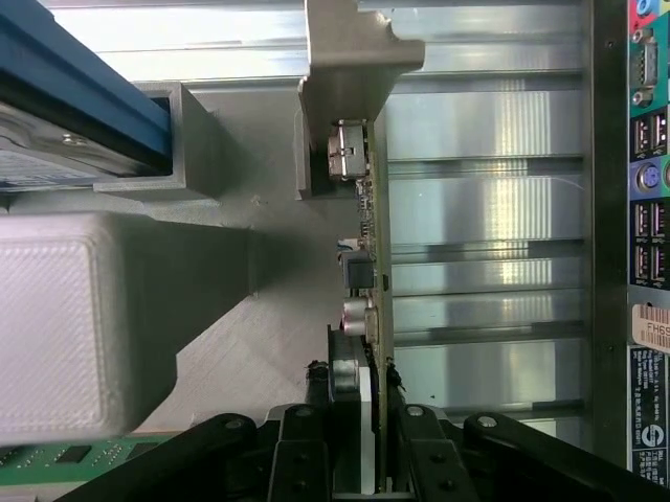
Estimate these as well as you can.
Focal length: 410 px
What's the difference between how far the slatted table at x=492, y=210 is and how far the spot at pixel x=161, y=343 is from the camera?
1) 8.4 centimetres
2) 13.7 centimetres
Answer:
2
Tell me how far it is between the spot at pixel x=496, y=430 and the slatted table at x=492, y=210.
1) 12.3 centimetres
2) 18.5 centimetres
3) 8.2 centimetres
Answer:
1
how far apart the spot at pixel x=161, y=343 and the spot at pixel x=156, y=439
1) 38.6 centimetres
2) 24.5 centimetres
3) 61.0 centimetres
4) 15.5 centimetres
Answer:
4
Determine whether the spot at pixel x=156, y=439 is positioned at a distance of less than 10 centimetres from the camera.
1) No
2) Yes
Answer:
1
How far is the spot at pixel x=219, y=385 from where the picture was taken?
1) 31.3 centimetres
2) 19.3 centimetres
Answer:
2
